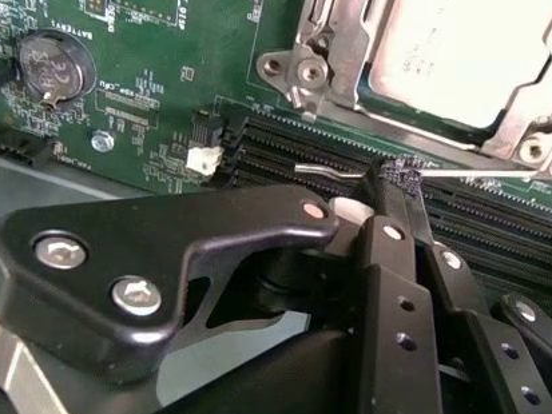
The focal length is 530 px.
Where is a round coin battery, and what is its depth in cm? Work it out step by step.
Position in the image: (56, 67)
Endpoints: (43, 30), (68, 100)
Span in the image = sqrt((68 - 43)^2 + (100 - 30)^2) = 74 px
True span: about 2.2 cm
Depth = focal length * true span / span in the image = 530 * 2.2 / 74 = 15.8 cm
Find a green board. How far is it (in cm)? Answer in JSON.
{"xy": [175, 44], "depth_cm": 15.9}
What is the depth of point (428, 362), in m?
0.082
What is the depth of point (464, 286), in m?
0.117
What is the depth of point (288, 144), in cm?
17.1
